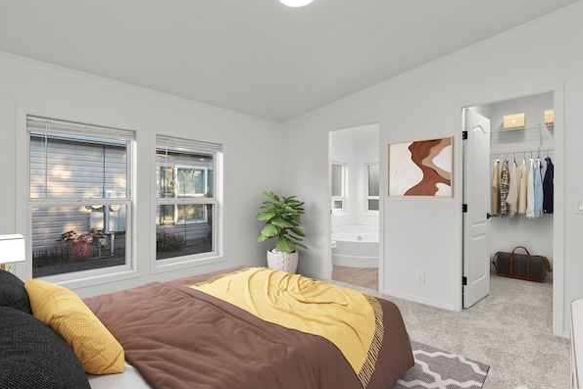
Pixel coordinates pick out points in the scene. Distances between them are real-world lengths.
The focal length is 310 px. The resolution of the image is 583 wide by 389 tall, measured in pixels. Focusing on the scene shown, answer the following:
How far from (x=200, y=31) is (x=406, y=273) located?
3.24 metres

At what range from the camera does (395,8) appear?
2.53m

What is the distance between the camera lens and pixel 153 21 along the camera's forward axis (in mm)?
2388

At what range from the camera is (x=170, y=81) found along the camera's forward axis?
10.8 feet

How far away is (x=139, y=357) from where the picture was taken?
126cm

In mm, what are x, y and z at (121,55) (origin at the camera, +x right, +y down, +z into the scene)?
(-1477, -1211, 2750)

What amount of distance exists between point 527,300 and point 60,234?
504cm

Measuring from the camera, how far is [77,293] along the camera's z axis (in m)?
3.02

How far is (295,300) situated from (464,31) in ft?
9.30

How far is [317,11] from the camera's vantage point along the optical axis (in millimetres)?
2480

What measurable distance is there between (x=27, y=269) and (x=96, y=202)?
2.64 feet

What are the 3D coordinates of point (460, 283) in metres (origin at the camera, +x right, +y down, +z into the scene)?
(1.75, 0.93, 3.27)

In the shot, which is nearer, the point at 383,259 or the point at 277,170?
the point at 383,259

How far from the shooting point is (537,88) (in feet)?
9.21

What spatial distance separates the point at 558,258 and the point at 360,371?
2268 mm

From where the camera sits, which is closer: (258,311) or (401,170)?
(258,311)

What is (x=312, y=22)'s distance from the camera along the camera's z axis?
8.53 feet

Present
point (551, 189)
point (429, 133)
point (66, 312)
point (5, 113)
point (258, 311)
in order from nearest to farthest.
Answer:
point (66, 312) → point (258, 311) → point (5, 113) → point (429, 133) → point (551, 189)

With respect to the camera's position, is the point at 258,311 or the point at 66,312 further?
the point at 258,311

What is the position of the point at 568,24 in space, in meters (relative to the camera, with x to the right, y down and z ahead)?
(2.31, -1.42, 2.66)

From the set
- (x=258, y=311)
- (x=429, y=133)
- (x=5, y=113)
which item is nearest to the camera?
(x=258, y=311)

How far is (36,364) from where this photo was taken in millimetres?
714

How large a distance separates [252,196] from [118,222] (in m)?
1.77
